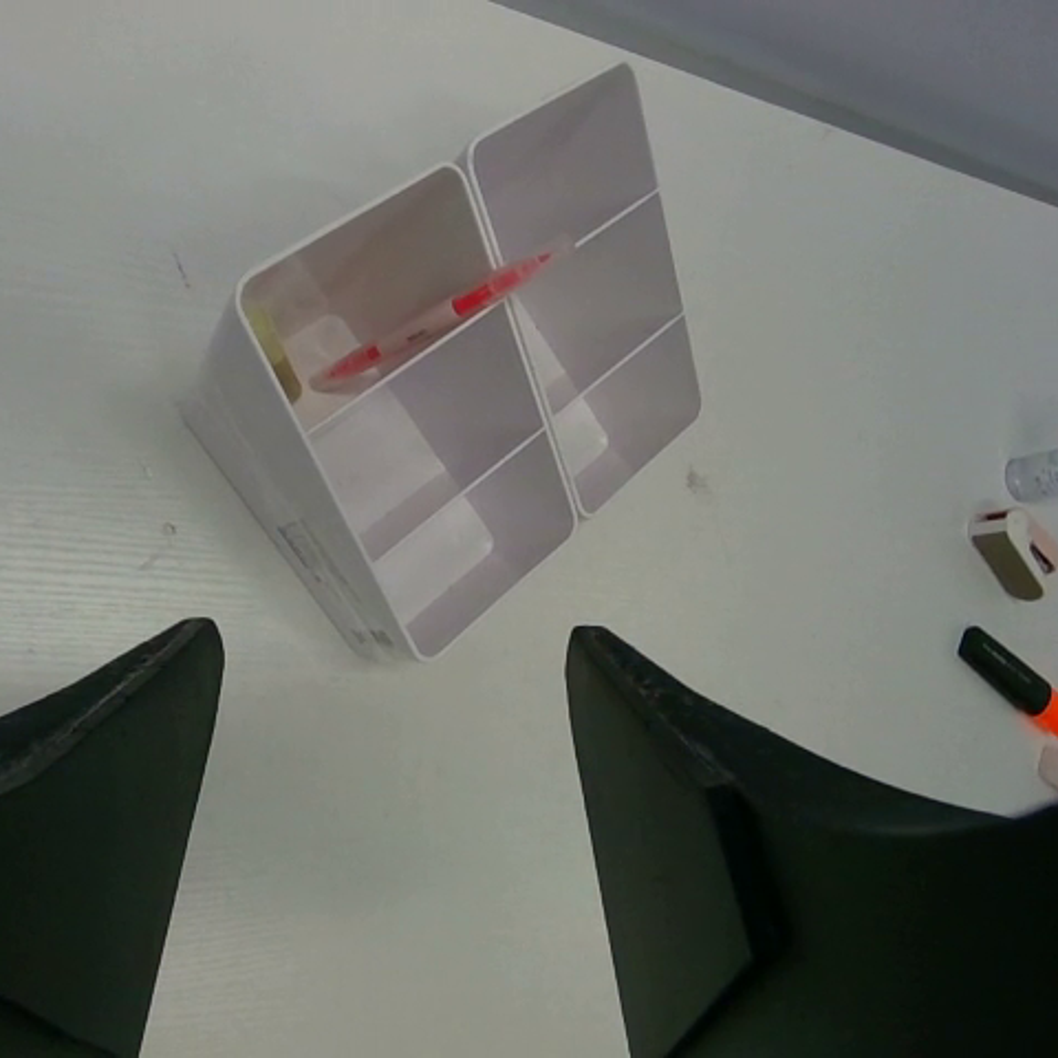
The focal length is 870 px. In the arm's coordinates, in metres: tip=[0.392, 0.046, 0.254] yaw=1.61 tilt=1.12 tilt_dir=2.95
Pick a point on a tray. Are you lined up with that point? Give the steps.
Tray: at (292, 519)
Where the gripper would land if lowered vertically: (173, 678)
Offset right in the image: about 0.033 m
Offset up in the image: about 0.061 m
Image right, in the arm's axes = (cos(yaw), sin(yaw)) = (cos(1.61), sin(1.61)) = (-0.039, 0.999)
Image up, in the arm's axes = (-sin(yaw), cos(yaw)) = (-0.999, -0.039)
Move = offset right * image right + offset up * image up = 0.033 * (-0.039, 0.999) + 0.061 * (-0.999, -0.039) = (-0.062, 0.031) m
Target = tip + move = (0.392, 0.046) + (-0.062, 0.031) = (0.330, 0.077) m
Distance to move = sqrt((-0.062)^2 + 0.031^2) = 0.069 m
Lined up (within 0.02 m)? 0.069 >= 0.02, so no
